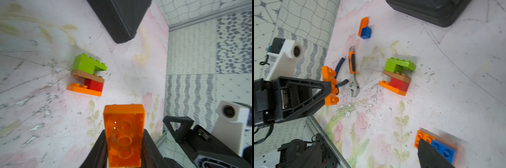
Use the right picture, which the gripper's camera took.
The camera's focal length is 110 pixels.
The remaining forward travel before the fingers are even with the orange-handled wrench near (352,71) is 33.2 centimeters.
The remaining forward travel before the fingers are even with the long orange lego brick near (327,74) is 11.7 centimeters.
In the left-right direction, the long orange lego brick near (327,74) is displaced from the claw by 7.1 centimeters left.
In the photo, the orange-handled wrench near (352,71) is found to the left of the gripper.
